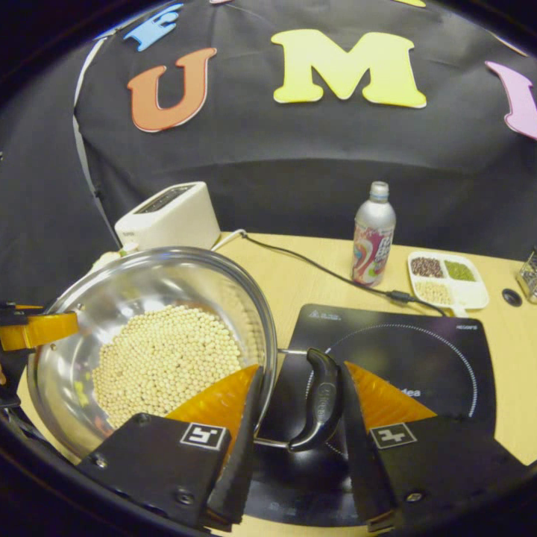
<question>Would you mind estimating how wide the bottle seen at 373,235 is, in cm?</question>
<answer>6.5 centimetres</answer>
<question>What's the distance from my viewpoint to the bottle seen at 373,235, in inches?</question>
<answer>14.1 inches</answer>
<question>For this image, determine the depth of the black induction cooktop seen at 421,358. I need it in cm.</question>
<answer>24.8 centimetres</answer>
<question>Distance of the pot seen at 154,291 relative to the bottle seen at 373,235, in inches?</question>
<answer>12.6 inches</answer>
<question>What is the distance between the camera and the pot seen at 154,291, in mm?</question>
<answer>242 millimetres</answer>
